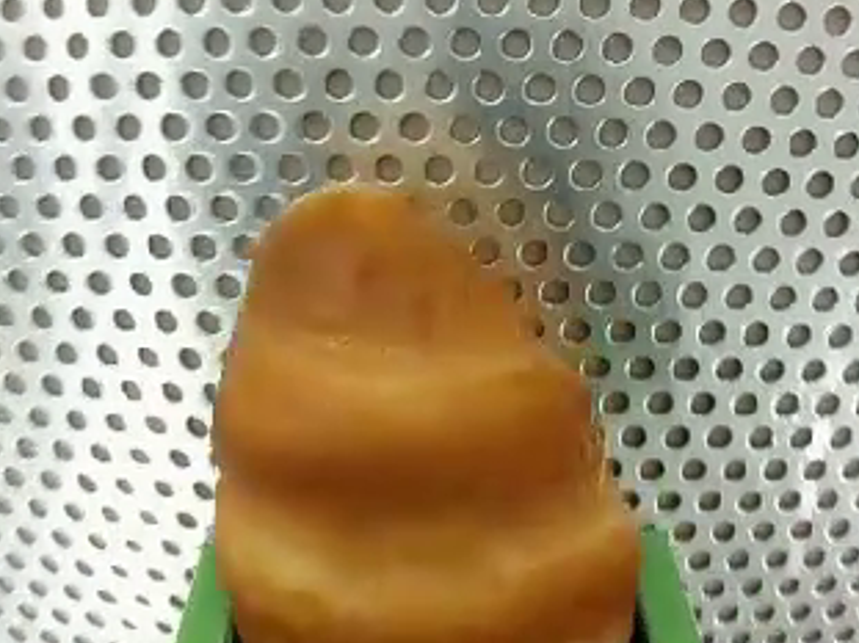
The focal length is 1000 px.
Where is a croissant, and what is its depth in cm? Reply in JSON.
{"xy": [426, 545], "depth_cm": 10.6}
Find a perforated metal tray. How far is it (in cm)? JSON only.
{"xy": [807, 45], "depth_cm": 15.3}
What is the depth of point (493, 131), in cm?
16.0
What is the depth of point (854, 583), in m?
0.19
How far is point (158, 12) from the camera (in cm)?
15.4
